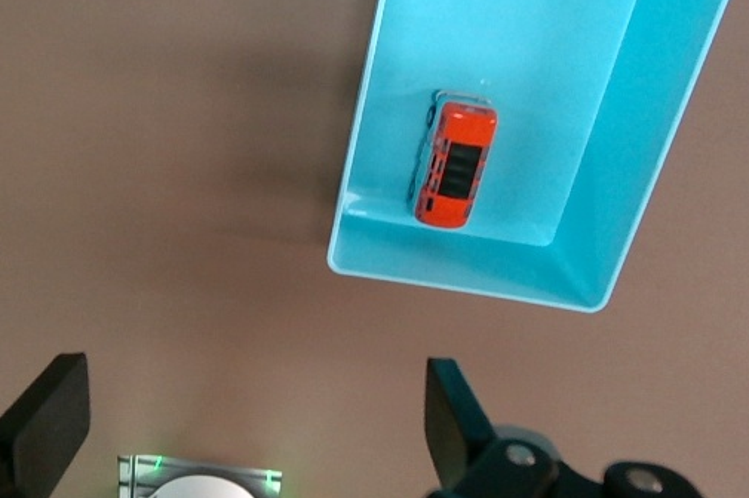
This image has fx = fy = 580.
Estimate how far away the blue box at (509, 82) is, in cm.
45.7
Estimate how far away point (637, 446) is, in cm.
65.0
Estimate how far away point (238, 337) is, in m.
0.615
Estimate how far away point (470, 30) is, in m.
0.509
